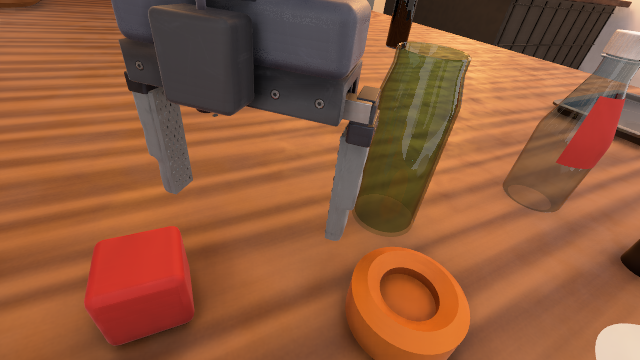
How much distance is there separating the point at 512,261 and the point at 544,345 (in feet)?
0.221

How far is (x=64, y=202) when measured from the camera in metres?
0.237

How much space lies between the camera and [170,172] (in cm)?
19.8

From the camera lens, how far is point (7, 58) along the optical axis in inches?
18.67

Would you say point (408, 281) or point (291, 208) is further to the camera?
point (291, 208)

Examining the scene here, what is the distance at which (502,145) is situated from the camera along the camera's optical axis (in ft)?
1.344

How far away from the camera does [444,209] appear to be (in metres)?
0.282

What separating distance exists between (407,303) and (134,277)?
0.495 ft

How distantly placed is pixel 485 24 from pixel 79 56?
2.689 meters

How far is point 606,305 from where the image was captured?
213 millimetres

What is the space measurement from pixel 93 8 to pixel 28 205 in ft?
3.055

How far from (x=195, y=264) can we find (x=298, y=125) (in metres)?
0.237

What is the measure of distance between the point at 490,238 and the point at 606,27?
423.5 centimetres

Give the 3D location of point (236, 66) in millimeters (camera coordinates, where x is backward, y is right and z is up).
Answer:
(-111, -32, 43)

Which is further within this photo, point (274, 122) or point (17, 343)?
point (274, 122)

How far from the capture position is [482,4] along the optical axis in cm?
230.0

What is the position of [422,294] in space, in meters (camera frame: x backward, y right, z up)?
(-0.184, 0.064, -0.072)

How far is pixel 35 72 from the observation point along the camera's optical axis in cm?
44.1

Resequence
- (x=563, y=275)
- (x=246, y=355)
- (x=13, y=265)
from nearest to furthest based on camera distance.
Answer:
(x=246, y=355), (x=13, y=265), (x=563, y=275)

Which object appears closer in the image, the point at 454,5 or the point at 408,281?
the point at 408,281

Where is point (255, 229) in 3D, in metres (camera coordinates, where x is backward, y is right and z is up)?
(-0.236, -0.052, -0.040)

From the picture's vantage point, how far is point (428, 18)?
2.749 metres

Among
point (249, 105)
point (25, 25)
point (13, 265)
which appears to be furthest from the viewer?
point (25, 25)
